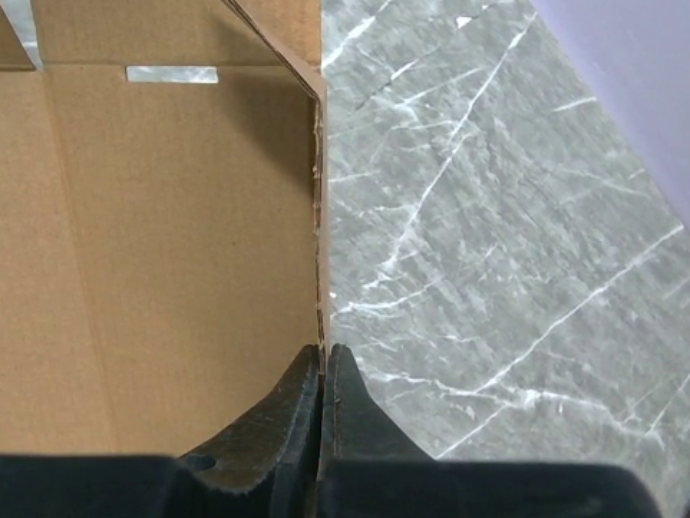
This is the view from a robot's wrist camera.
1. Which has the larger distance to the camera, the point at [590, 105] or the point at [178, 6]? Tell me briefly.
Probably the point at [590, 105].
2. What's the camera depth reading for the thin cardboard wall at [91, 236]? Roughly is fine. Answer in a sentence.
I'd estimate 17cm.
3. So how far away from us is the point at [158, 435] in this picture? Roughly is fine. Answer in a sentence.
It's 18cm away.
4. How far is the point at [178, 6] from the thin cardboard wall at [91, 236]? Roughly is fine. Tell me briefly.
Looks like 7cm.
